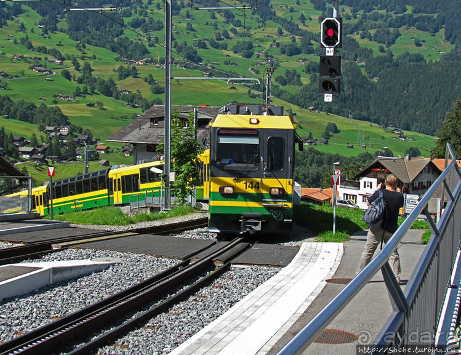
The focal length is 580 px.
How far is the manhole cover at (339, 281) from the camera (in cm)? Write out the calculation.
Endpoints: (326, 280), (351, 280)
Real size ≈ 39.6 cm
Apparent size = 351 - 326 = 25 px
Depth = focal length * real size / apparent size = 580 * 39.6 / 25 = 918.7 cm
